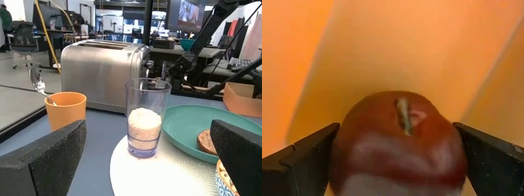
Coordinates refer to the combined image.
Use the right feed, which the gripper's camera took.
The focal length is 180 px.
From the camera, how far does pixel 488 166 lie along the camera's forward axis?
7.8 centimetres

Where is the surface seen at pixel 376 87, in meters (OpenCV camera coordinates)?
(-0.010, -0.006, 0.108)

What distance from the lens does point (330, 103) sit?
10.4 cm

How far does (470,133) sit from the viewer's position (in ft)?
0.294

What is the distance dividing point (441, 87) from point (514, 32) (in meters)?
0.057

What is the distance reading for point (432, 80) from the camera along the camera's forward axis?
117 millimetres

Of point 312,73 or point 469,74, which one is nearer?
point 312,73

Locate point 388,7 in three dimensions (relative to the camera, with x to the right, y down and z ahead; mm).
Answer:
(-3, -49, 95)

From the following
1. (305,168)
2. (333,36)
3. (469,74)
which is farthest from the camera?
(469,74)

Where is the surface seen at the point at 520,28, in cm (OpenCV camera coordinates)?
(8.0, -4.4, 11.8)

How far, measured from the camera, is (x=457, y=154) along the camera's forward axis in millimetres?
79

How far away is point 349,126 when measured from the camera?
81mm

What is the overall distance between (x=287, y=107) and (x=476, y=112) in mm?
121

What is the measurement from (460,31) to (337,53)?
7.5cm

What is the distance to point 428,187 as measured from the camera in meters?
0.070

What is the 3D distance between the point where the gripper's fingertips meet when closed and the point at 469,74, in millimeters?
62

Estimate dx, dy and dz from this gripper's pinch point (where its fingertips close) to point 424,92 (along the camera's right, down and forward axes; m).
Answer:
(0.019, -0.023, 0.008)

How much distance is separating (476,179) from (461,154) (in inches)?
0.61

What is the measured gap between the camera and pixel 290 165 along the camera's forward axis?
2.15 inches

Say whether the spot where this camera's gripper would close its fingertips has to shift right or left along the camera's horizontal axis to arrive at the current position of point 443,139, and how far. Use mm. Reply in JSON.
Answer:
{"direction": "right", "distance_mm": 21}

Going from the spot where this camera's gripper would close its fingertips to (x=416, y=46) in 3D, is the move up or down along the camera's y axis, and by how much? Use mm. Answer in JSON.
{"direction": "up", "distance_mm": 50}

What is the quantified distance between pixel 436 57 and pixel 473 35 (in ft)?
0.085

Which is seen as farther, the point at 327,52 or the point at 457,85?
the point at 457,85

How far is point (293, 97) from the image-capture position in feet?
0.316

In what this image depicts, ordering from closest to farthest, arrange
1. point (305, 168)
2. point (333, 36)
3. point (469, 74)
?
point (305, 168), point (333, 36), point (469, 74)

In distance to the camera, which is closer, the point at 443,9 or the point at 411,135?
the point at 411,135

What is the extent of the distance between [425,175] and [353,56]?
0.071 m
